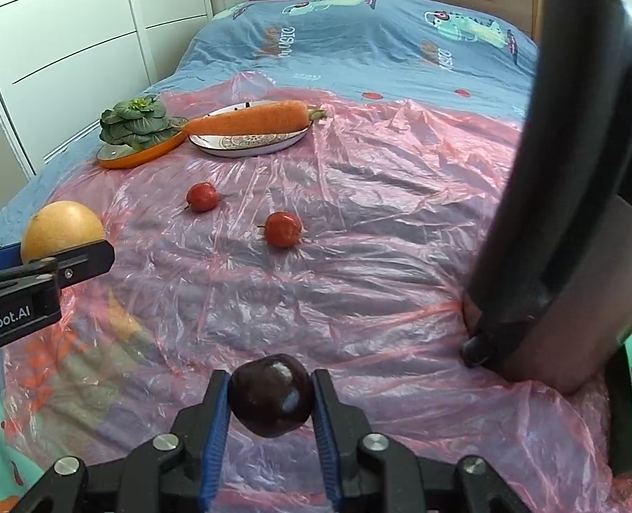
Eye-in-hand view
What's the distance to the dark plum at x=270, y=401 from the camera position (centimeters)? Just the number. 9.5
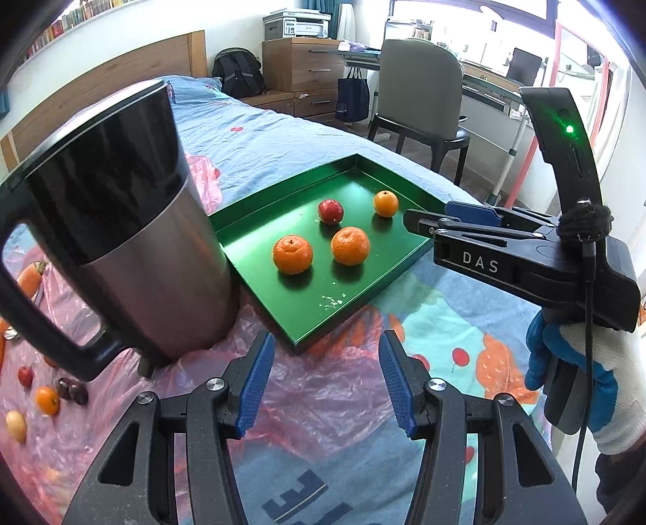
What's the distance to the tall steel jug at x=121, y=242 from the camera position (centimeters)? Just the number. 11.1
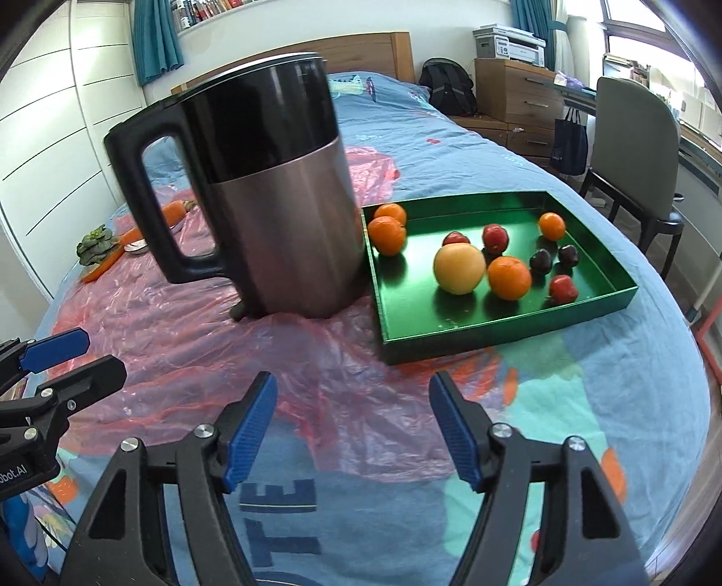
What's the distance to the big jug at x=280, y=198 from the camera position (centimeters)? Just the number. 18.7
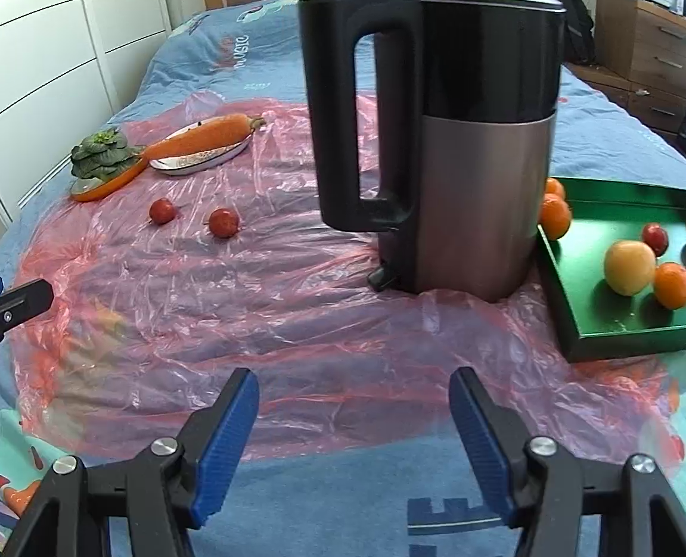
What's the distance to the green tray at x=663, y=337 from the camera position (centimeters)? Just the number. 20.2
